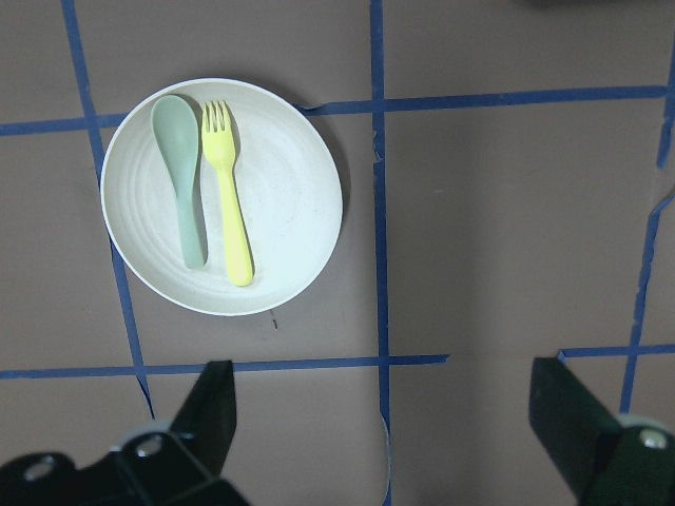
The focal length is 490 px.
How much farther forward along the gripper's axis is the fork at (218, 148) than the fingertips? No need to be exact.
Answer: It's 26 cm.
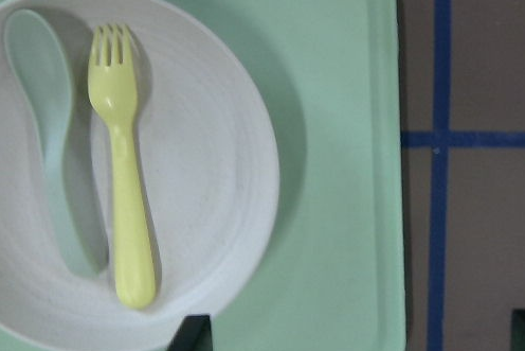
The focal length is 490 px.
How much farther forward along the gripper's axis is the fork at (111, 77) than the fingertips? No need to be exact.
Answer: It's 11 cm.
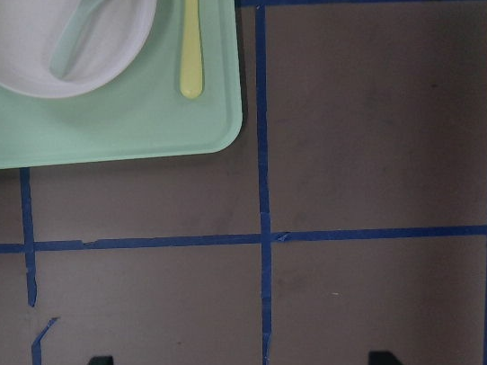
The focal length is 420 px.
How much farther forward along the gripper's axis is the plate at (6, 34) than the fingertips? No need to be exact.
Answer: It's 26 cm.
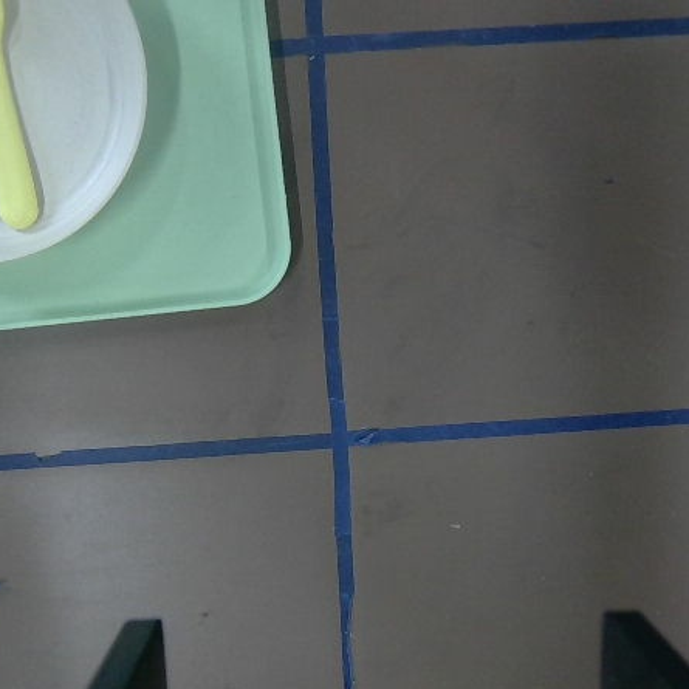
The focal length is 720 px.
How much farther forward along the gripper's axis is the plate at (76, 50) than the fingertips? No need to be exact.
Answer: It's 27 cm.
